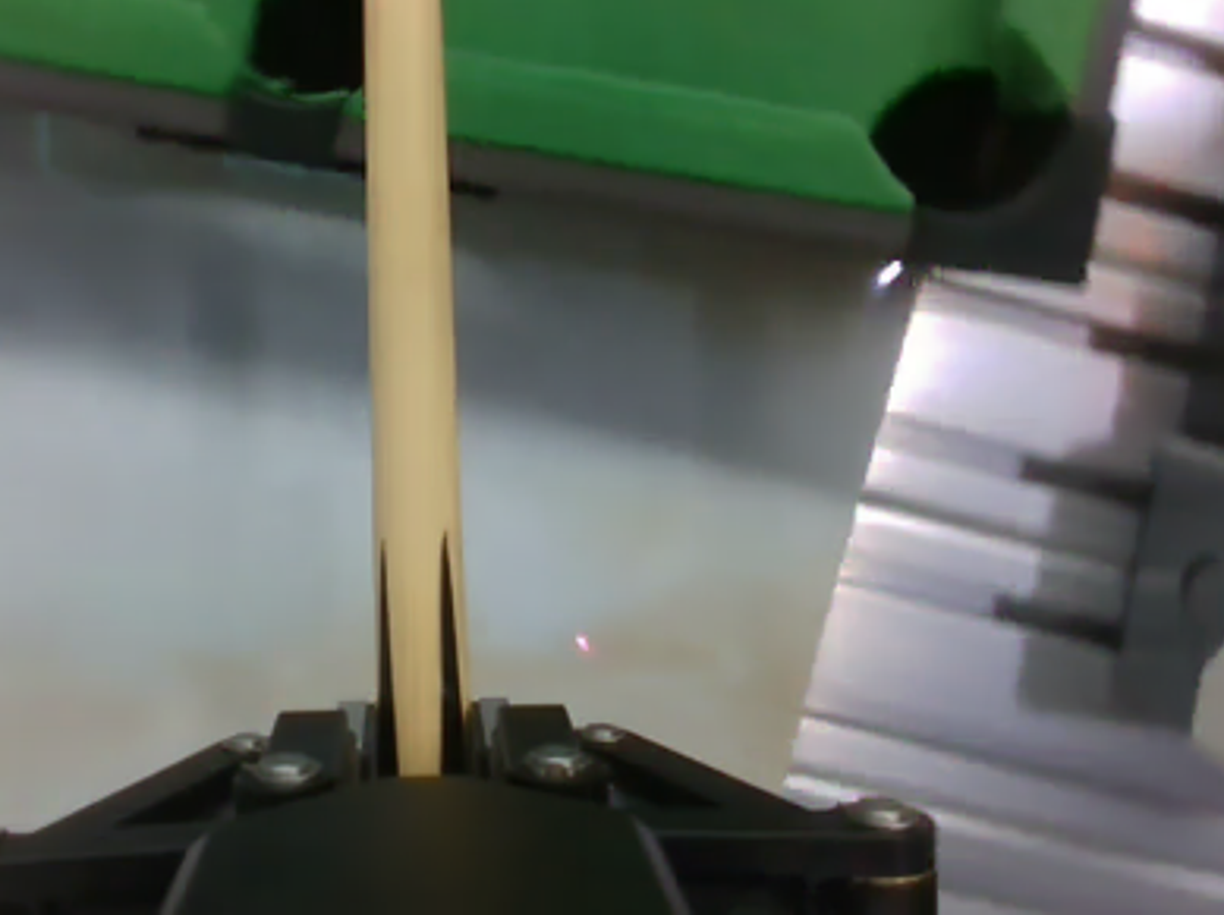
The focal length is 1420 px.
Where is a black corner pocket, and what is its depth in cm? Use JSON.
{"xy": [964, 149], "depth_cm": 33.3}
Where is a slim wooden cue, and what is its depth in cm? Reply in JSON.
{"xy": [413, 338], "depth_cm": 16.8}
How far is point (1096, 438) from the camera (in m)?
0.389
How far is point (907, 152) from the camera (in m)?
0.330
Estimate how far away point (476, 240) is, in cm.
38.4
